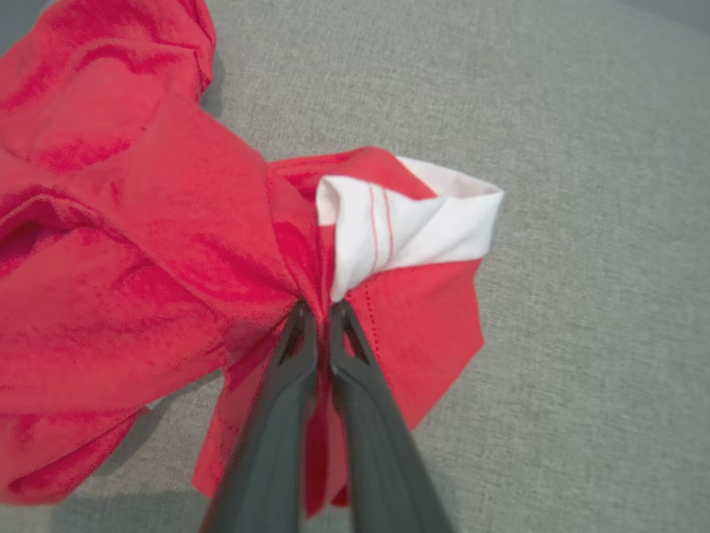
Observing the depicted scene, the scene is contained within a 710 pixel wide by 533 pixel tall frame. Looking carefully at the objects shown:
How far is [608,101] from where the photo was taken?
0.616 ft

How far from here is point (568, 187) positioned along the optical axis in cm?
16.5

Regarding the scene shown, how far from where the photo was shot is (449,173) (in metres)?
0.135

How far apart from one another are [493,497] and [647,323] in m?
0.094

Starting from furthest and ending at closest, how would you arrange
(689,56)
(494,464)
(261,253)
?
(689,56) → (494,464) → (261,253)

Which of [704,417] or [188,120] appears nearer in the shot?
[188,120]

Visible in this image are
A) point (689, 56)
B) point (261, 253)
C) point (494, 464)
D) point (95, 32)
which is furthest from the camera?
point (689, 56)

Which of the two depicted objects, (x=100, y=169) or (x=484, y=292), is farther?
(x=484, y=292)

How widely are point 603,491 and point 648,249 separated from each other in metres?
0.101

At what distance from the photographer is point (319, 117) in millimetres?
163

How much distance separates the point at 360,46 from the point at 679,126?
166 mm

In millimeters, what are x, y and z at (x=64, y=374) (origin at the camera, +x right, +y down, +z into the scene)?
(-90, 33, 102)

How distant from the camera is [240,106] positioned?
0.529 feet

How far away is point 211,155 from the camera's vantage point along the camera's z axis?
11.3 cm

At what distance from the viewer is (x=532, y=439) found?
13.2cm

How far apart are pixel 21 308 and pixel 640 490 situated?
22.2 cm

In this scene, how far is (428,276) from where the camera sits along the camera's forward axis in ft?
0.395

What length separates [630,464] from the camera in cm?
13.3

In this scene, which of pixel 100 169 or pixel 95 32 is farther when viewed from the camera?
pixel 95 32

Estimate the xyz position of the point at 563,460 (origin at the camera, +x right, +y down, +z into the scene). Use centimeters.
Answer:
(7.6, 7.1, 13.1)

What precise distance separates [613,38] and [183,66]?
0.229m

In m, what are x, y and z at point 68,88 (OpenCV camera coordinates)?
(-0.116, -0.072, 0.138)

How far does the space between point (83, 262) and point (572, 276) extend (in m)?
0.179
